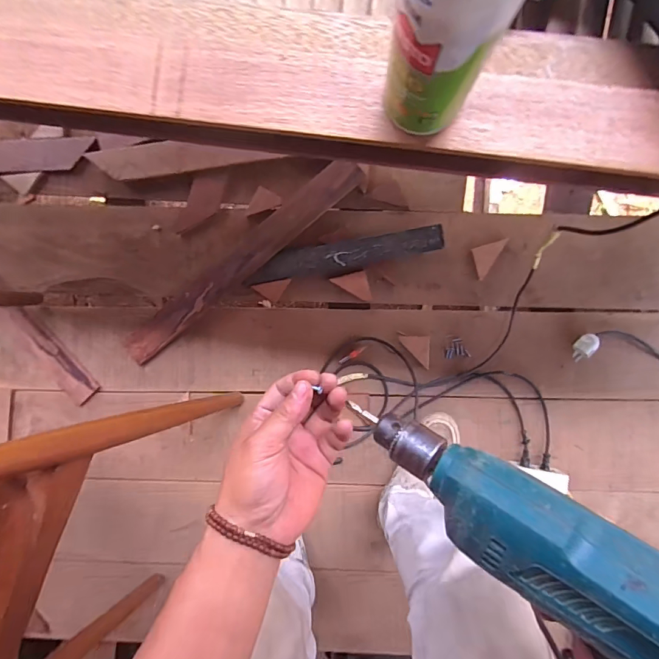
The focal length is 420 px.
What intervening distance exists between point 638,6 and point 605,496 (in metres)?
0.877

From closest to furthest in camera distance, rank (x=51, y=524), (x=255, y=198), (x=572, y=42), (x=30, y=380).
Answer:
(x=572, y=42)
(x=51, y=524)
(x=255, y=198)
(x=30, y=380)

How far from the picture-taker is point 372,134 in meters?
0.363

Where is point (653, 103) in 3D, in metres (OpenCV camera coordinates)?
(0.267, -0.186, 0.345)

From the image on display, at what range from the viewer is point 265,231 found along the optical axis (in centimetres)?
84.9

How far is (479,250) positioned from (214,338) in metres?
0.584

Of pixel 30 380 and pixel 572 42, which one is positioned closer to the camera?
pixel 572 42

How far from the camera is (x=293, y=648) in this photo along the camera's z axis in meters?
0.443

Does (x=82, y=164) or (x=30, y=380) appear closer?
(x=82, y=164)

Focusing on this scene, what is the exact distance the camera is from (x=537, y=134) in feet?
1.152

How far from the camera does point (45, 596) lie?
3.196 feet

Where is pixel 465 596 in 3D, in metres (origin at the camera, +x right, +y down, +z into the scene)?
(0.145, 0.285, 0.449)

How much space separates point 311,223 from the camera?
0.853m

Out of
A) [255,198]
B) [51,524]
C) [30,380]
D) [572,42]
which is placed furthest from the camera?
[30,380]

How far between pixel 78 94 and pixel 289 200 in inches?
19.71

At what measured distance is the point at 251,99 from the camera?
0.360m

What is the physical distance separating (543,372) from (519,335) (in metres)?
0.100

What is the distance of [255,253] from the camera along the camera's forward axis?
0.857 meters

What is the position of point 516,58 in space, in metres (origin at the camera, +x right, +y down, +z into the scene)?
(0.158, -0.230, 0.356)

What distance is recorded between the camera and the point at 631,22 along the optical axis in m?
0.361

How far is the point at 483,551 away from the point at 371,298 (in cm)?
65.8

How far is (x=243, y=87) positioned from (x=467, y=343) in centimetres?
67.2

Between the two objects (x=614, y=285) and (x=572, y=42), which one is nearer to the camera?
(x=572, y=42)
